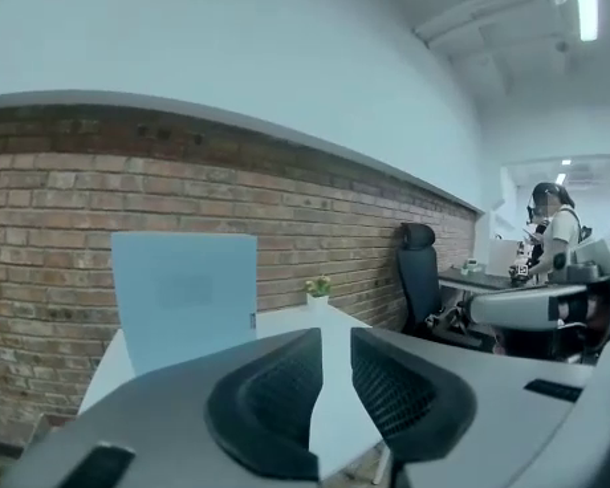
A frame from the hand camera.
Point (426, 192) lies at roughly 134.3 cm from the camera.
Point (243, 227) sits 72.5 cm from the camera.
Measured from the camera, point (475, 202) is 171.0 cm away.
The distance from the camera to point (397, 171) comes out to 97.6 cm.
